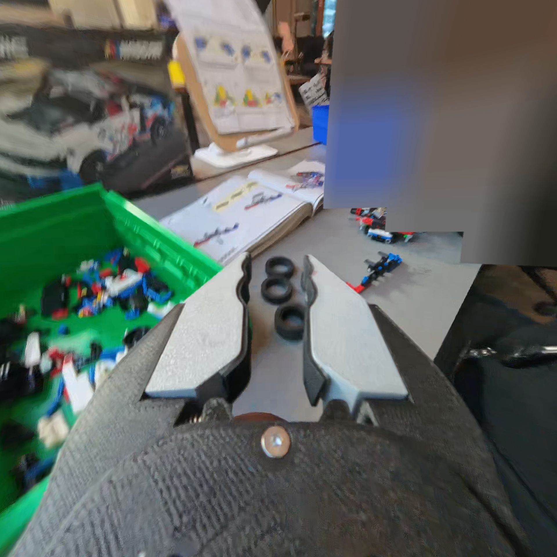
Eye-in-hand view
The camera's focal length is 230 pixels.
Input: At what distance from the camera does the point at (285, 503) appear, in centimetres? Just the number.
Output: 4.2
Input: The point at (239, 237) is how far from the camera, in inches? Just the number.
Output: 14.6
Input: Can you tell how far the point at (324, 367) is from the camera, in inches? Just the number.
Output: 2.7
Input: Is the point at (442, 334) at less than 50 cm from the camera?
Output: Yes.
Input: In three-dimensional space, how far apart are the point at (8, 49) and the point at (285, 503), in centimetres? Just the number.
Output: 60.6
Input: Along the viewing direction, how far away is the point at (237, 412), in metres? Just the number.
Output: 0.216
